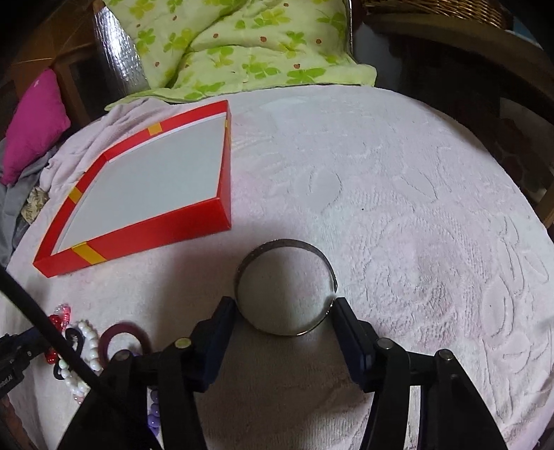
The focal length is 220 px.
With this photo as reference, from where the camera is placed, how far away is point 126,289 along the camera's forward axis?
13.7cm

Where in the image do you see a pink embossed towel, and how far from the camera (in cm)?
(419, 208), 16.2 cm

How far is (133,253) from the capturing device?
0.155 metres

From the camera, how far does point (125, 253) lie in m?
0.152

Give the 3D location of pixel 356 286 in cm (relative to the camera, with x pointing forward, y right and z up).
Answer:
(12.5, 4.9, -3.8)

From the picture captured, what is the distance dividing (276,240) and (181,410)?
121mm

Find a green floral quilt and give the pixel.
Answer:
(224, 48)

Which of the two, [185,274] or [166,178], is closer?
[185,274]

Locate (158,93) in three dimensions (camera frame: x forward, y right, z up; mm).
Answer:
(452, -323, 369)

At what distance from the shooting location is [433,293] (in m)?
0.114

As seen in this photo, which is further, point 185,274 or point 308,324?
point 185,274

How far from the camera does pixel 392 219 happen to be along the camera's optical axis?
15.6 cm

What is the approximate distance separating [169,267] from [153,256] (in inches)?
0.83

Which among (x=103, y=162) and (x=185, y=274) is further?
(x=103, y=162)

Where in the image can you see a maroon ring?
[125, 329]

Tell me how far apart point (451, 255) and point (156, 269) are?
230mm

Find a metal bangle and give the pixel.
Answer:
[283, 244]

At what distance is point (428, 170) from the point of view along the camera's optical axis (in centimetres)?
19.5

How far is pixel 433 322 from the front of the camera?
0.101 metres

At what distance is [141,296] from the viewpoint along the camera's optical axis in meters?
0.132

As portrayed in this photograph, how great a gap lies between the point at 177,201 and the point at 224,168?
55mm
